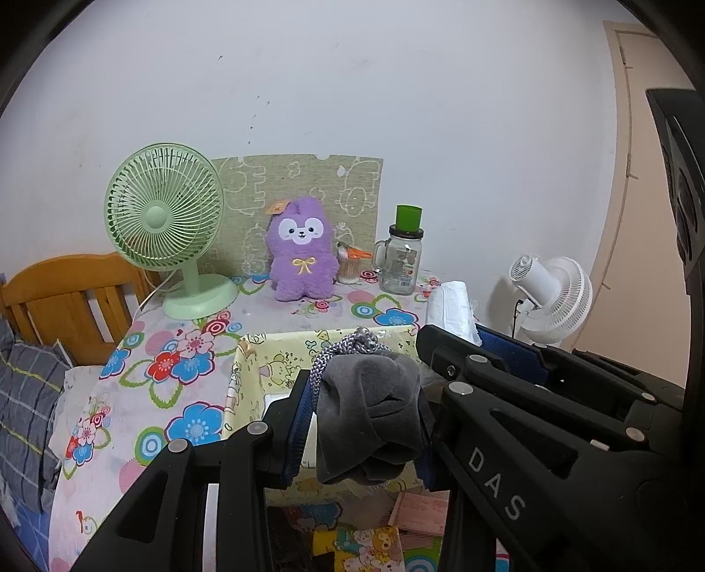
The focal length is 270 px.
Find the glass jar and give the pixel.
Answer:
[401,264]

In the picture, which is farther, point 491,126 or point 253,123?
point 491,126

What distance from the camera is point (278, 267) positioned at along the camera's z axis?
20.08 inches

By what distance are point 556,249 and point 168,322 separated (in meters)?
1.224

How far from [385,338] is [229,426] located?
18.8 cm

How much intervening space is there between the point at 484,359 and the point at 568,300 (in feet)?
2.459

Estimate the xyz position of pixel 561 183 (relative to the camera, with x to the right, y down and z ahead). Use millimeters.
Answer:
(729, -441, 676)

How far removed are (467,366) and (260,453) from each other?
0.069 metres

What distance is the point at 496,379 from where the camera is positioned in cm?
7.1

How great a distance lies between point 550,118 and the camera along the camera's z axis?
542 mm

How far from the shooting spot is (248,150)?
1.573ft

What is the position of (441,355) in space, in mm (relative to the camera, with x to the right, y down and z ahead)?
(35, 19, 105)

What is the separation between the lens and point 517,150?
59.7 cm

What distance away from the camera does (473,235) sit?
0.712 metres

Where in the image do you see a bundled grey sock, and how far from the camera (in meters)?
(368, 417), 0.072 meters

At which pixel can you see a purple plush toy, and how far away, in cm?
[302,255], 50.8 cm

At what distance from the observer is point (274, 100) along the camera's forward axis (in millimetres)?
432

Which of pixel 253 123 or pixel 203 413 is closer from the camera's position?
pixel 203 413

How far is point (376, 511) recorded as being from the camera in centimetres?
20.4

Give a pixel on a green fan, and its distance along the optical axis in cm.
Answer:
(165, 220), 31.2 cm

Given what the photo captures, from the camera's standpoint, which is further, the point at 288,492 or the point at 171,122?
the point at 171,122
